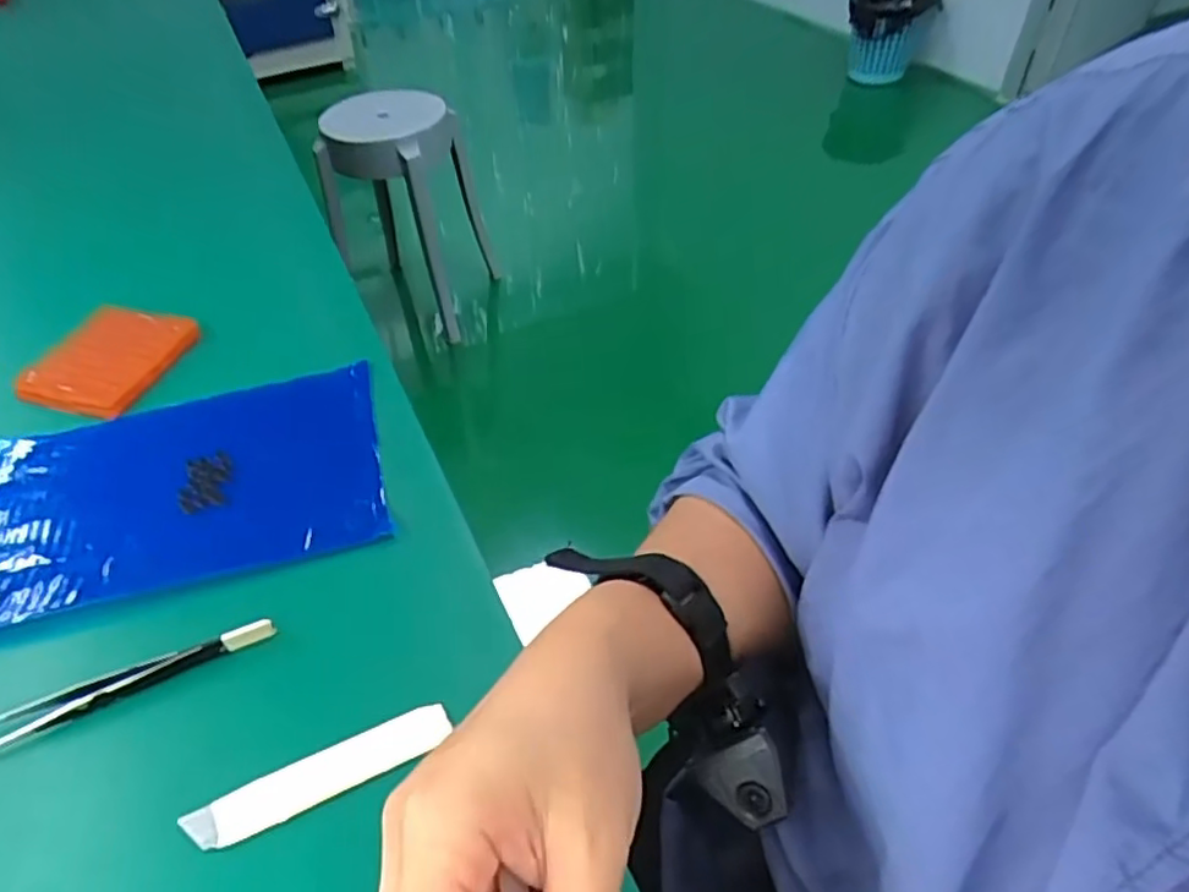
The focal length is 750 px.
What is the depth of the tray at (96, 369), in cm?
50.5
